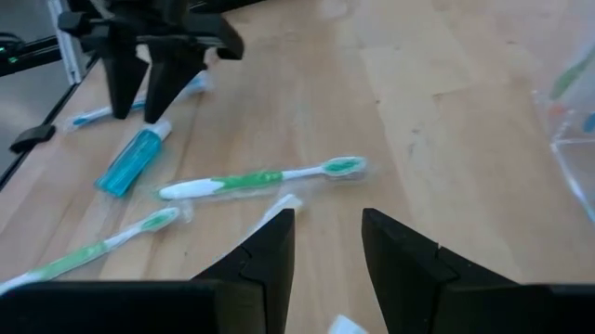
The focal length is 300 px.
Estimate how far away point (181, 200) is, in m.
0.251
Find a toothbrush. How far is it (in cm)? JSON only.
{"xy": [344, 167], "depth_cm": 22.1}
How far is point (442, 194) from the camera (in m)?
0.201
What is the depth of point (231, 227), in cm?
22.6
